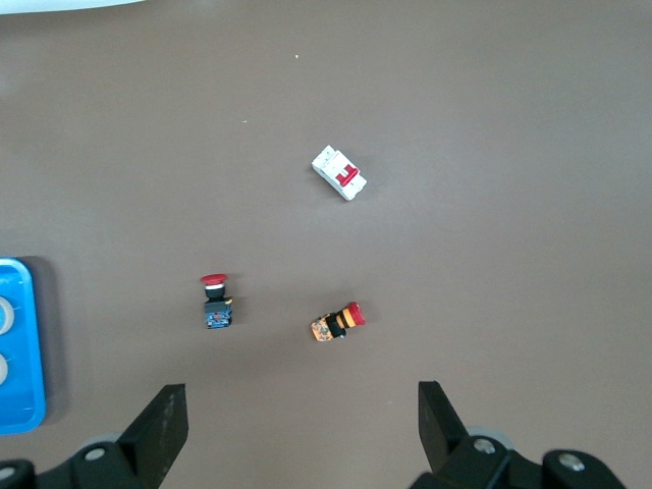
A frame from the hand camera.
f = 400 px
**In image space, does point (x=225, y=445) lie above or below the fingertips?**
below

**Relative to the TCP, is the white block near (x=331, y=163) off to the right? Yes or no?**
yes

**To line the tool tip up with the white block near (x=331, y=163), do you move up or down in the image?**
up

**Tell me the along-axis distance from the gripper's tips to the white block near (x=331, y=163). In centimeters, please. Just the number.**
39.9

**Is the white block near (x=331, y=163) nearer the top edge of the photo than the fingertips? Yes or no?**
yes

